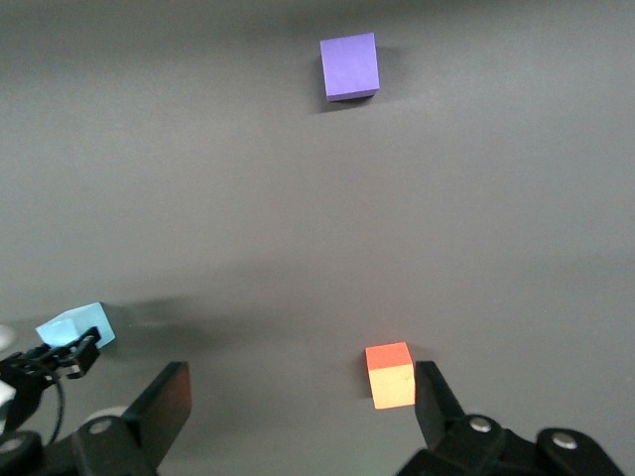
Measured from the camera, the spot at pixel (427, 139) is 50cm away.
From the lens, the spot at pixel (45, 209) is about 55cm away.
The actual distance between the spot at pixel (427, 139) and the spot at pixel (190, 144) is close to 32cm.
The depth of the spot at pixel (139, 178) is 53cm.
The distance from the camera to the spot at pixel (190, 144) is 52cm.
The distance from the camera to the spot at pixel (255, 456) is 63cm.
